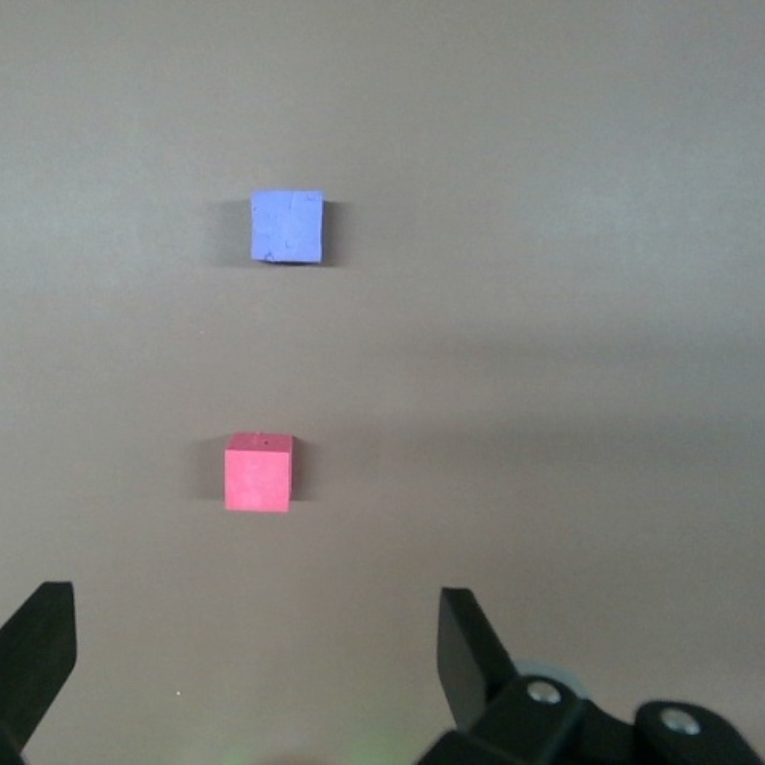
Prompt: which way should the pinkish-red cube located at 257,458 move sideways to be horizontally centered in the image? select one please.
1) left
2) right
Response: 2

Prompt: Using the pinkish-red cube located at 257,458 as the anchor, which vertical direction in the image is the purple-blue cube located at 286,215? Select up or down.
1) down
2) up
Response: 2

